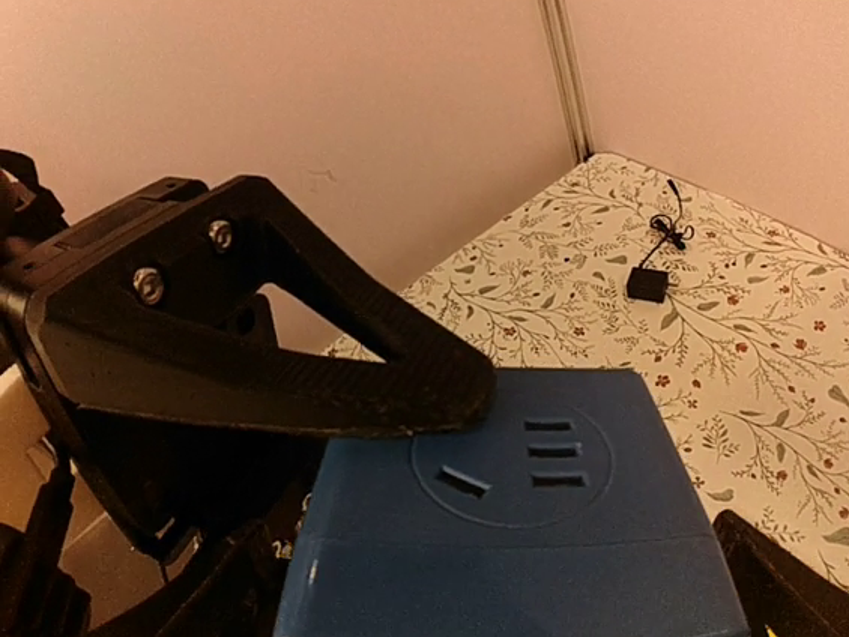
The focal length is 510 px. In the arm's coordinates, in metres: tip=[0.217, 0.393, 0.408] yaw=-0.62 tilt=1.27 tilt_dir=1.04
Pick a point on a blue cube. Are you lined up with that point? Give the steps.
Blue cube: at (526, 532)
Where the gripper would land, going straight down: (489, 551)
Gap right in the picture ≈ 0.014 m
Gap up in the picture ≈ -0.007 m (measured parallel to the ground, though from here the point appears above the landing spot)
Picture right, in the arm's axes = (cos(yaw), sin(yaw)) = (cos(-0.62), sin(-0.62)) = (0.814, -0.581)
Picture up, in the arm's axes = (-sin(yaw), cos(yaw)) = (0.581, 0.814)
Move = gap right * picture right + gap up * picture up = 0.014 * (0.814, -0.581) + (-0.007) * (0.581, 0.814) = (0.007, -0.014) m
Goal = tip + move = (0.217, 0.393) + (0.007, -0.014) = (0.224, 0.379) m
Length of the move = sqrt(0.007^2 + (-0.014)^2) = 0.016 m
Lined up (within 0.02 m)? 0.016 < 0.02, so yes
